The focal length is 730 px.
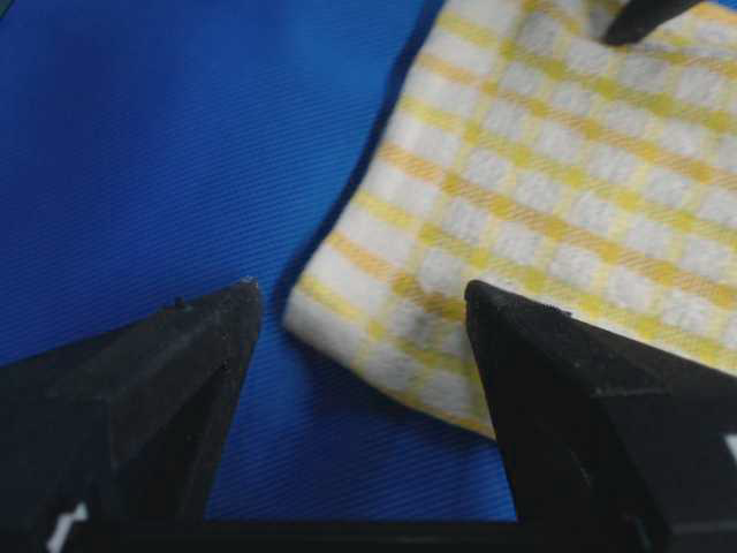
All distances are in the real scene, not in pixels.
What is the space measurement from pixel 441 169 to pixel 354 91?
0.033 metres

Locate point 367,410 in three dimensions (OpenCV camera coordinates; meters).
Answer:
(0.003, 0.033, 0.173)

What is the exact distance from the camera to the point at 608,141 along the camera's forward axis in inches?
7.30

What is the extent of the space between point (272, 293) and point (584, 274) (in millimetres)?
76

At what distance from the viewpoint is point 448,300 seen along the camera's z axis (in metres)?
0.175

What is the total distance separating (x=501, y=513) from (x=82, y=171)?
0.437 ft

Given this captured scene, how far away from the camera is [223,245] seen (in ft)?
0.599

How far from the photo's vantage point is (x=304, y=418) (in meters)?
0.173

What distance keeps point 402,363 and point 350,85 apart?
0.077 metres

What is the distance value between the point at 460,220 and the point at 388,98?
40mm

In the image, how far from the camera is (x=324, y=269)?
176 millimetres

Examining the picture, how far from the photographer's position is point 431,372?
16.8 cm

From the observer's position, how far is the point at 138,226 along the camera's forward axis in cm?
18.5

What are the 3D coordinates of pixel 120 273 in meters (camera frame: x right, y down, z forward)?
(-0.058, 0.000, 0.182)

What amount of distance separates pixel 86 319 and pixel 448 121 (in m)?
0.103

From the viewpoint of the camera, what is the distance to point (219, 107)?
0.629 feet

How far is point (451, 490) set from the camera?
0.164 meters

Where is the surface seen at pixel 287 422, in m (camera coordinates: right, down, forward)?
(-0.016, 0.035, 0.173)
